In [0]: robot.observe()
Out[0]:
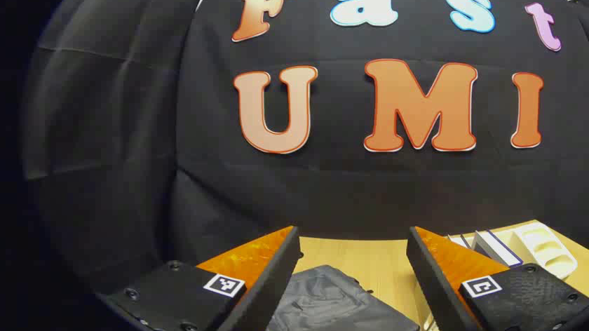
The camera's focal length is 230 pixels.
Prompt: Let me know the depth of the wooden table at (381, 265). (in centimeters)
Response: 62.8

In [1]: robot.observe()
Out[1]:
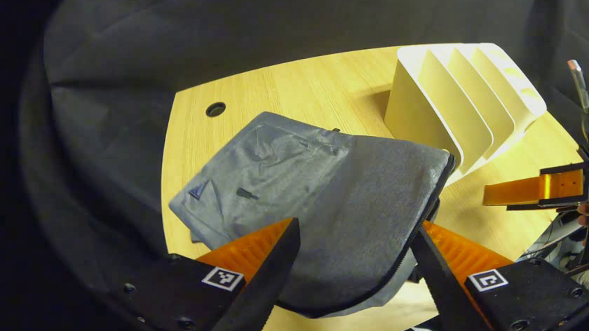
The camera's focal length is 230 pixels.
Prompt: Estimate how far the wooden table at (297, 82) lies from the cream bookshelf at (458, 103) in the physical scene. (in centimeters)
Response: 42.7

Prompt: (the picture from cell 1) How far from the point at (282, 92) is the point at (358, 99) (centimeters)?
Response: 20.4

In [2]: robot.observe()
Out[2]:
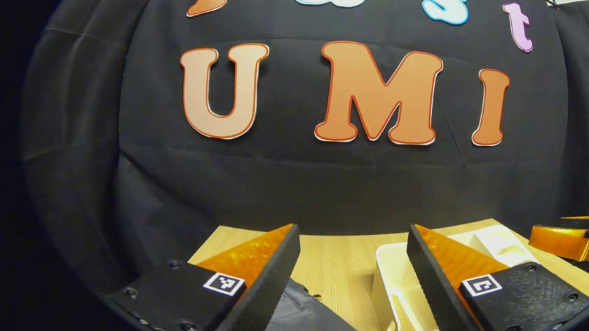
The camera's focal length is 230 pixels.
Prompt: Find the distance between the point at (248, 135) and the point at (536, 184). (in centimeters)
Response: 131.9

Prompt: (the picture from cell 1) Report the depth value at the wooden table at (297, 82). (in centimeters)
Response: 58.9

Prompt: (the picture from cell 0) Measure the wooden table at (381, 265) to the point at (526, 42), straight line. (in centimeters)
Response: 107.1

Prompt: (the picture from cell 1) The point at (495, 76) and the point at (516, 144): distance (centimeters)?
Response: 22.6

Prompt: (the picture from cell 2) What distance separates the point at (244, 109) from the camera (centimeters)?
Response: 65.2

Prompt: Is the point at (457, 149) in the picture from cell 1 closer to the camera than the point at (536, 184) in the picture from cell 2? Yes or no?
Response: yes

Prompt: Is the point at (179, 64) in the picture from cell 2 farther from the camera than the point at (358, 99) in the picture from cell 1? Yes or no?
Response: yes

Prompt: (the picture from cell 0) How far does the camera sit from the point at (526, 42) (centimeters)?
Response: 34.6

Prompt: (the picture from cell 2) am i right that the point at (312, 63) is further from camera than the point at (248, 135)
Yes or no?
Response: no

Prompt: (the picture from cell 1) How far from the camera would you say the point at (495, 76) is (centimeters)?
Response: 32.7

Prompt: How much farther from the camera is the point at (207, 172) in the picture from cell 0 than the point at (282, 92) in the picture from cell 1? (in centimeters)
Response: 37.4

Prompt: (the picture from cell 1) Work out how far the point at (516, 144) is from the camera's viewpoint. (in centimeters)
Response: 37.4

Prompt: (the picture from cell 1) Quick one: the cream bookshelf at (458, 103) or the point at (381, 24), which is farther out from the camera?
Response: point at (381, 24)

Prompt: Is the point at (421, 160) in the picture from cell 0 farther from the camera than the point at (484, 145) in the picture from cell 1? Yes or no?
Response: yes

